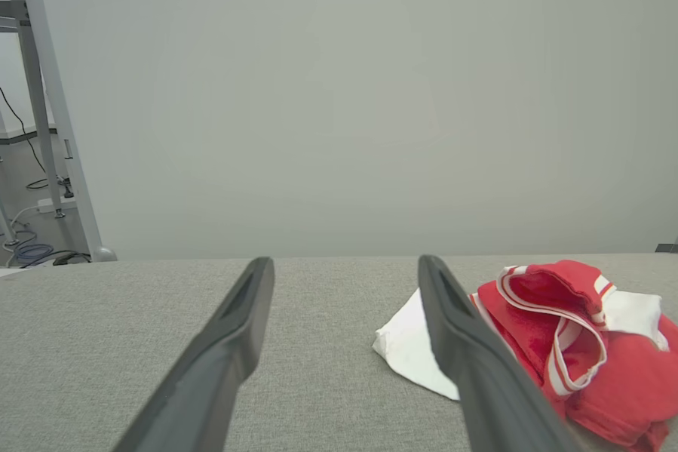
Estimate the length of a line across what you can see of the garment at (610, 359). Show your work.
Physical size ≈ 14.1 cm
Edges: (538, 265), (667, 433)
Size in the image = √((667 − 538)² + (433 − 265)²) = 212 px
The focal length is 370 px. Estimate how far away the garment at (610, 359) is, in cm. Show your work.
Distance = focal length × physical size / size in the image = 370 × 14.1 / 212 = 24.6 cm
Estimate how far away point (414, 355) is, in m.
0.307
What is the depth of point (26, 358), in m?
0.302
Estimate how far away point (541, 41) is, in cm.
56.8
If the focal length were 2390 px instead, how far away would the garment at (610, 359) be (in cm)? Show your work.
Distance = focal length × physical size / size in the image = 2390 × 14.1 / 212 = 159.0 cm
